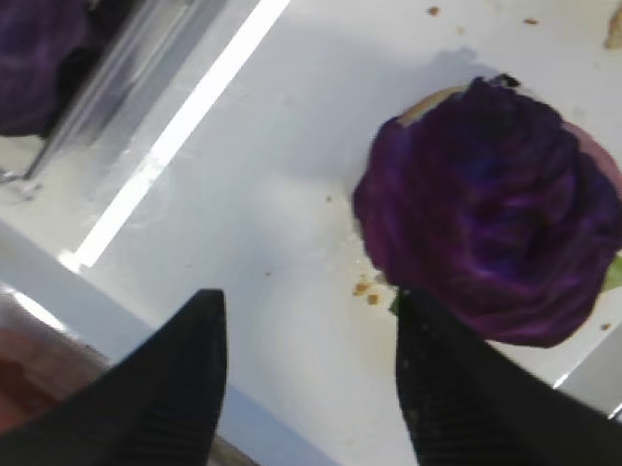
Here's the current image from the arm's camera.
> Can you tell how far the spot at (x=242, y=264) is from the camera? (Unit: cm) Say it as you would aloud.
twenty-three centimetres
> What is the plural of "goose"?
The plural of "goose" is "geese".
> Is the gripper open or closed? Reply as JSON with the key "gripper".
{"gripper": "open"}
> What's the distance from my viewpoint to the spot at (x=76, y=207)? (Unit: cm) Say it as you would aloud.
twenty-three centimetres
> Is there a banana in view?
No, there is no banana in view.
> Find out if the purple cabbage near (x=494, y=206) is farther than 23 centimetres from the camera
no
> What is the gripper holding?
The gripper isn't holding anything.
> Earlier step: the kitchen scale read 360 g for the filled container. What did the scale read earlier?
The scale read 360 g.
